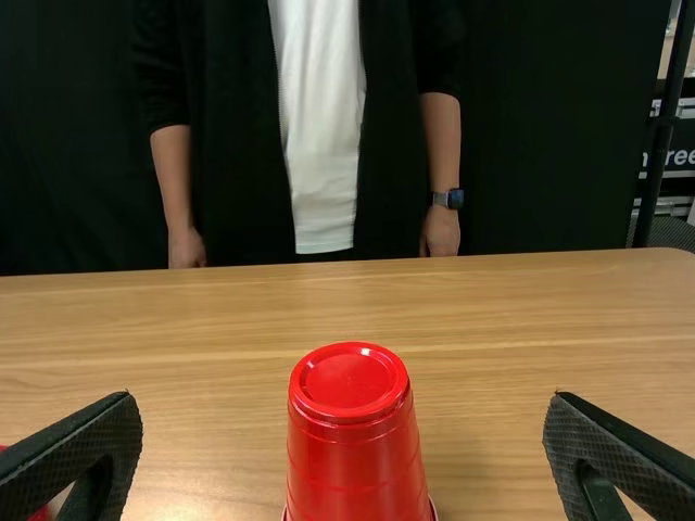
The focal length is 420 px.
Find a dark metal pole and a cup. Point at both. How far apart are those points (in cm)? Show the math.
Dark metal pole: at (669, 91), depth ≈ 78.1 cm
Cup: at (355, 469), depth ≈ 20.0 cm
Offset in the image plane ≈ 74.0 cm
Depth offset = 78.1 - 20.0 = 58.1 cm
Distance = √(offset in the image plane² + depth offset²) = √(74.0² + 58.1²) = 94.1 cm
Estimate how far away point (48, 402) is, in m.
0.391
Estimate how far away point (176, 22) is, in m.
0.633
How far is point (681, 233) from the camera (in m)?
1.664
